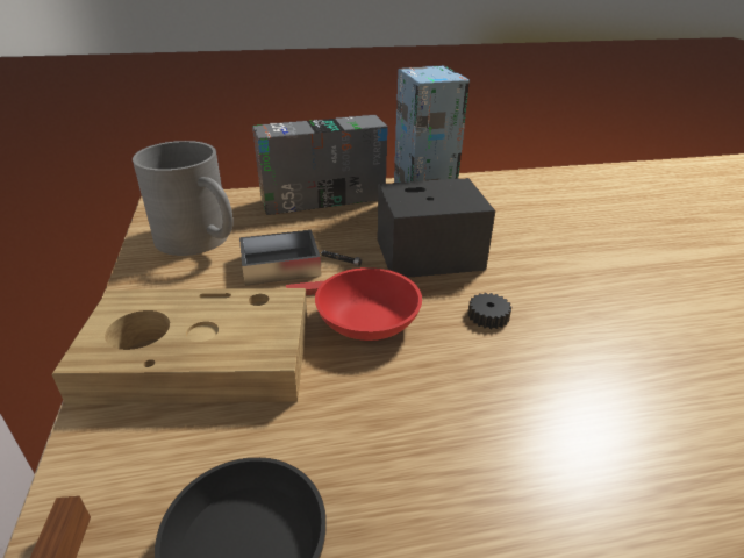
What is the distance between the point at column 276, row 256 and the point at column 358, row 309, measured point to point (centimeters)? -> About 12.1 cm.
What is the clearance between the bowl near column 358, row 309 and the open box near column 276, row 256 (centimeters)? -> About 3.9 cm.
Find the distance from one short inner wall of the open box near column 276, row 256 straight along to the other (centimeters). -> About 6.5 cm.
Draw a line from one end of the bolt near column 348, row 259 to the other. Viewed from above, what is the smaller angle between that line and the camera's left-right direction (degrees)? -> About 24°.
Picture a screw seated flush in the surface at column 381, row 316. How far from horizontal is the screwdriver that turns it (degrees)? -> About 90°.
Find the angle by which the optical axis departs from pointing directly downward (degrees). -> About 56°.
